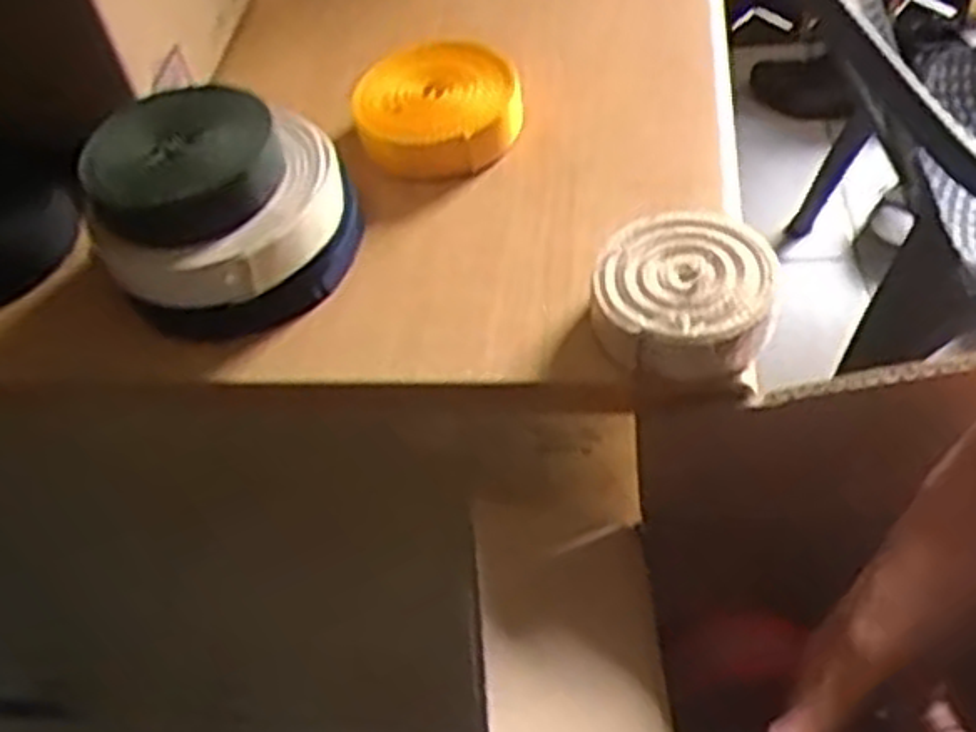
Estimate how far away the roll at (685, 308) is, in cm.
45.5
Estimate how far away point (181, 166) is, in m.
0.46
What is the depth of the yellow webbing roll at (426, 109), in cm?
55.6
